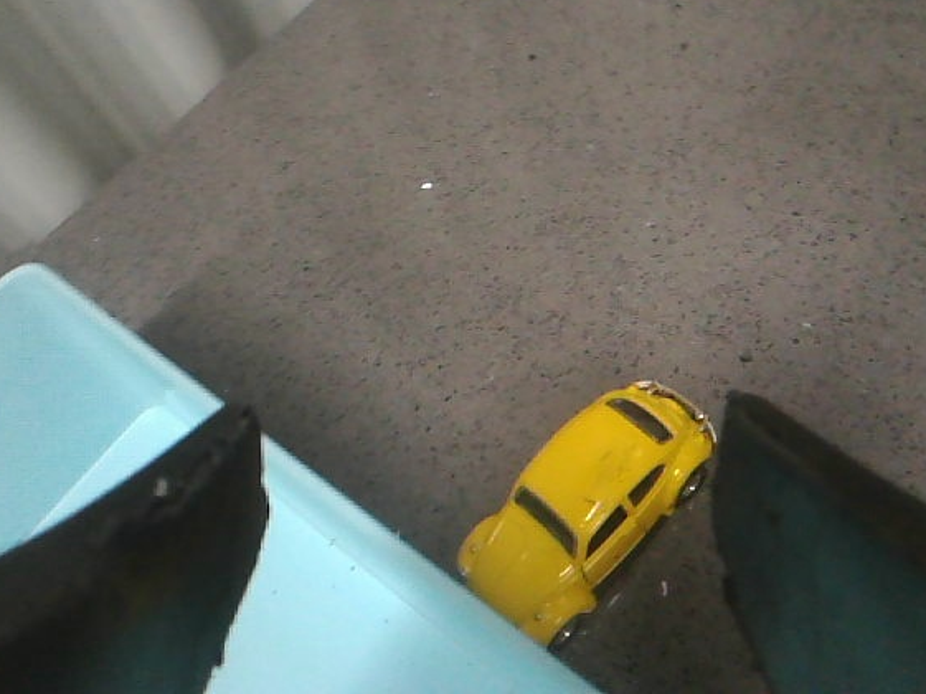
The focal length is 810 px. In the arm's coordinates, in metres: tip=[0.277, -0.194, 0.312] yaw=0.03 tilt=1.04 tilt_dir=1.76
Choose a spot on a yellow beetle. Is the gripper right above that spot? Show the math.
Yellow beetle: pixel (614, 471)
Spot straight below the gripper: (575, 655)
Offset right in the image ≈ 0.009 m
Offset up in the image ≈ 0.071 m
Image right, in the arm's axes = (cos(yaw), sin(yaw)) = (cos(0.03), sin(0.03)) = (1.000, 0.030)
Image up, in the arm's axes = (-sin(yaw), cos(yaw)) = (-0.030, 1.000)
Move = offset right · image right + offset up · image up = 0.009 · (1.000, 0.030) + 0.071 · (-0.030, 1.000) = (0.007, 0.071) m
New position = tip + move = (0.277, -0.194) + (0.007, 0.071) = (0.284, -0.123) m
Length of the move = √(0.007² + 0.071²) = 0.071 m
Lined up (within 0.02 m)? 0.071 ≥ 0.02, so no
